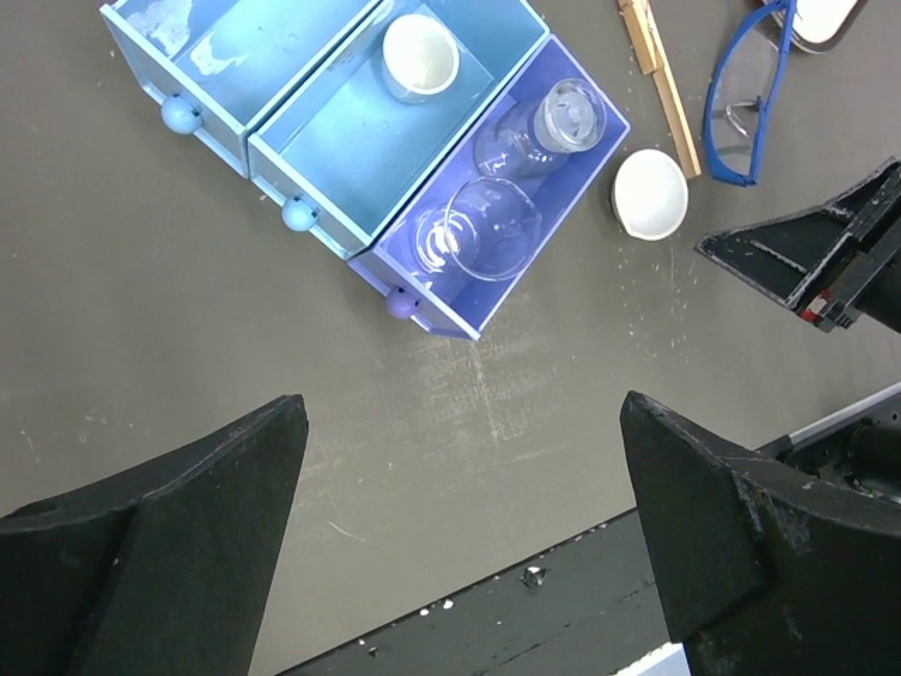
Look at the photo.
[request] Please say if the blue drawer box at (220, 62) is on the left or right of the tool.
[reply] left
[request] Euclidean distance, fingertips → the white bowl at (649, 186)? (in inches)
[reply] 12.7 inches
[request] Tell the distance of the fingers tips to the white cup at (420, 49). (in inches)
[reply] 10.0 inches
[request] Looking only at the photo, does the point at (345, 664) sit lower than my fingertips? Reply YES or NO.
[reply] YES
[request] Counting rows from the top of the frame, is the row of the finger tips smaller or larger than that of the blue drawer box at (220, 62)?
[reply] larger
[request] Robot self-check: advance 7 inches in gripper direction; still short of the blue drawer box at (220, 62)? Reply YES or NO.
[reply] YES
